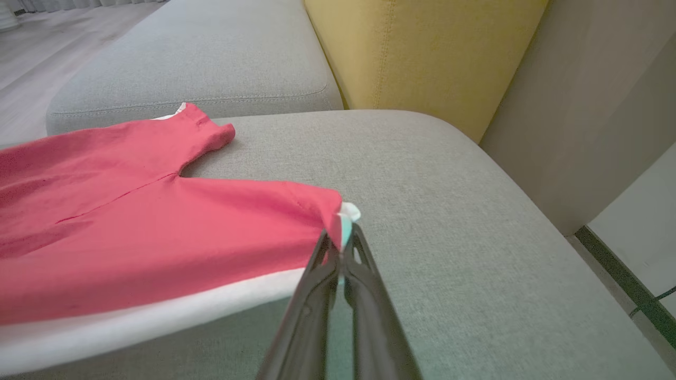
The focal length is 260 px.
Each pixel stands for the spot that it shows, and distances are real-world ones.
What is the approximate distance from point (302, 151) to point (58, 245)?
8.58 inches

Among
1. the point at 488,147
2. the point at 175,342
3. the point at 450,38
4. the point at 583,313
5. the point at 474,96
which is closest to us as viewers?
the point at 175,342

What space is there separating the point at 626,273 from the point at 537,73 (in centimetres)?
53.1

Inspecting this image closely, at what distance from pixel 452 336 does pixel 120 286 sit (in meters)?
0.214

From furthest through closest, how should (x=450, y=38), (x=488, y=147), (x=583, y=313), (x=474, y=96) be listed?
(x=488, y=147) → (x=474, y=96) → (x=450, y=38) → (x=583, y=313)

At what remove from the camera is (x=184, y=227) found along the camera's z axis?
18.7 cm

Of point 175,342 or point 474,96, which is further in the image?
point 474,96

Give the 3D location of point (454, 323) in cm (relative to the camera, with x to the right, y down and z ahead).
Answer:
(8.0, 7.7, 17.7)

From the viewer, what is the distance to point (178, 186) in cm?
22.1

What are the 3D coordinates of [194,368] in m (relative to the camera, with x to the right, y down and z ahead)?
(-0.084, 0.092, 0.149)

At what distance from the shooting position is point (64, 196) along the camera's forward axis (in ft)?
0.691

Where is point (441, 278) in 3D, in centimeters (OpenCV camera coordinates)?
(7.9, 5.2, 19.9)

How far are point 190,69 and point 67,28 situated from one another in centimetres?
266.1

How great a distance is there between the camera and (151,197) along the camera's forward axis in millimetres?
211

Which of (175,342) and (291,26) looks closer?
(175,342)

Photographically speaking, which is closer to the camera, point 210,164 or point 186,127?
point 210,164

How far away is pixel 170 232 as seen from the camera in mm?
184

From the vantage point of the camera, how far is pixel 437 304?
0.606 ft

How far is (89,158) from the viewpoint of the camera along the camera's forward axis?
0.245 meters

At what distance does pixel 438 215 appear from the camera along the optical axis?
244 millimetres

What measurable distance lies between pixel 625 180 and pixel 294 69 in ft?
2.392

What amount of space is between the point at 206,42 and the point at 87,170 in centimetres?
46.2

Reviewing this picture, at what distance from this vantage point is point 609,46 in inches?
14.25
